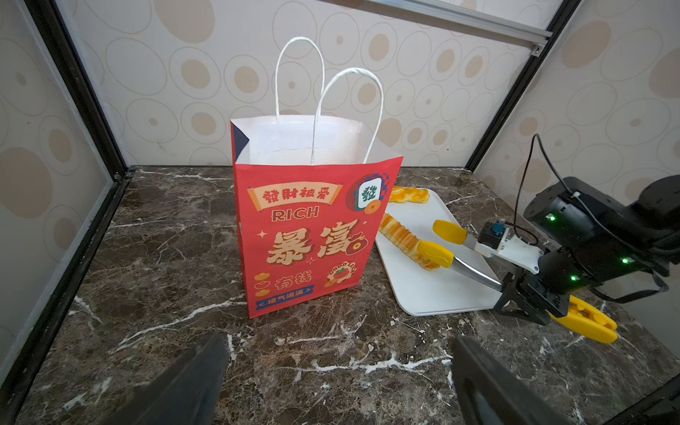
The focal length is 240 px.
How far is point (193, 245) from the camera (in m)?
0.472
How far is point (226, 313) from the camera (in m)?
0.392
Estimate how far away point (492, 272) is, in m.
0.569
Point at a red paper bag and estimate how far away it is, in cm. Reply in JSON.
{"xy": [315, 174], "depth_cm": 26.4}
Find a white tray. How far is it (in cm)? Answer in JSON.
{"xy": [440, 291], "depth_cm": 50.2}
